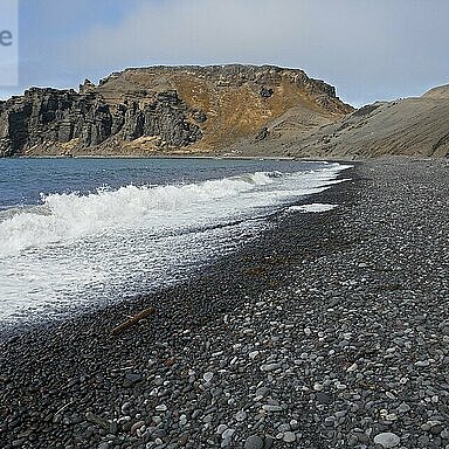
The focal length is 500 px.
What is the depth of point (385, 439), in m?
3.902
